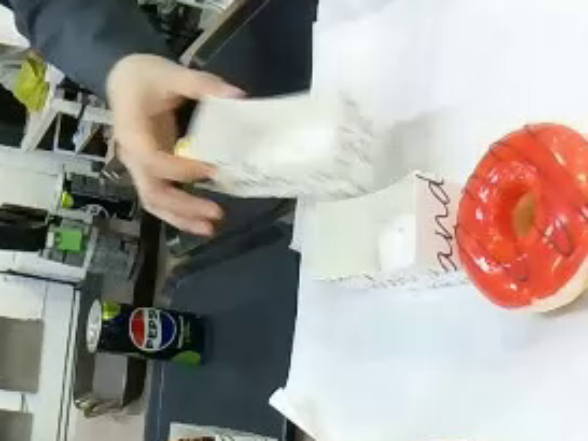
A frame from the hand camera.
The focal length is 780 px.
how wide is the can near <141, 332>, more than 3 cm? (Y/N) Y.
What is the maximum extent of the can near <141, 332>? Reply in plain English. Estimated 11.9 cm.
